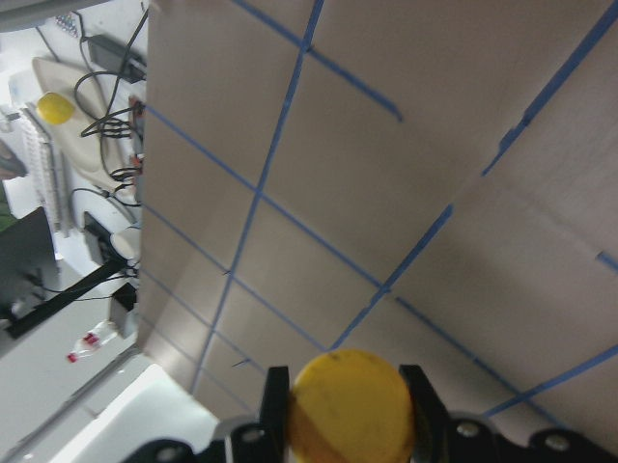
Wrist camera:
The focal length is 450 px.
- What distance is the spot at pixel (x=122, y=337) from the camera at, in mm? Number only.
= 1438
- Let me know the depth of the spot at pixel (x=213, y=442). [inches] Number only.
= 4.6
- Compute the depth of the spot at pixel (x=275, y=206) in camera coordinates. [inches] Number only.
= 26.7
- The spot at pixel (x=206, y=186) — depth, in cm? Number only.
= 73.6
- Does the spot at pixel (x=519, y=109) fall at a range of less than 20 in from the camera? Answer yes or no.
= yes
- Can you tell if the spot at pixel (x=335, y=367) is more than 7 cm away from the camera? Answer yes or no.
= yes
